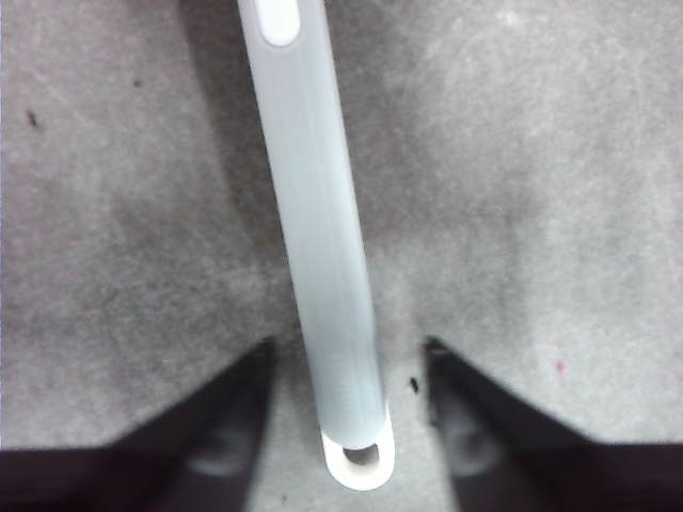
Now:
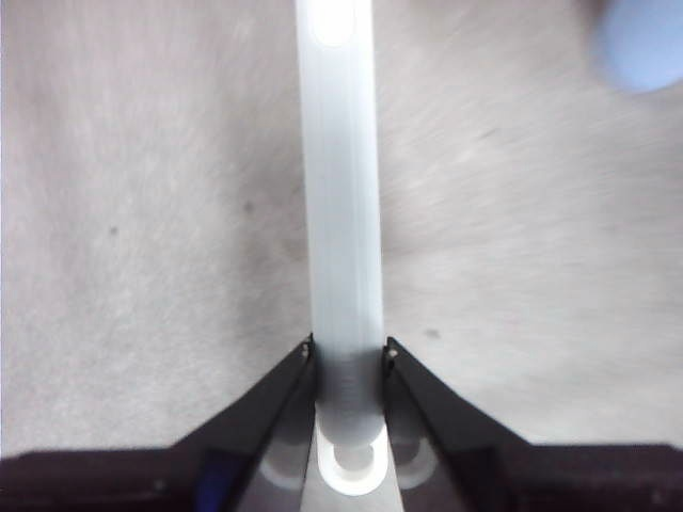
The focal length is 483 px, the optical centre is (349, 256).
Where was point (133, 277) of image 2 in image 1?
out of view
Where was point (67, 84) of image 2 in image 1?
out of view
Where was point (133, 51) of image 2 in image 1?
out of view
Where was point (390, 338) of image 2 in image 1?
on the gripper
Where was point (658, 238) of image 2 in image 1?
out of view
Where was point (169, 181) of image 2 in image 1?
out of view
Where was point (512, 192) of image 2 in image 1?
[598, 106]
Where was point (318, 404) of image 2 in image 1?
moved
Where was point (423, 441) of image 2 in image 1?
on the gripper
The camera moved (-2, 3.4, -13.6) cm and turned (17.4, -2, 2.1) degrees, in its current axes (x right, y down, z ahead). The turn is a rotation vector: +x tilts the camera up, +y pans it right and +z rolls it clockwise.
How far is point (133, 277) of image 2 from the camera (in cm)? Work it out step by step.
In image 1: out of view, so can't triangulate
Estimated depth: about 25.9 cm
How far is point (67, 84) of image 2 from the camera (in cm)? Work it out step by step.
In image 1: out of view, so can't triangulate
Estimated depth: about 28.1 cm
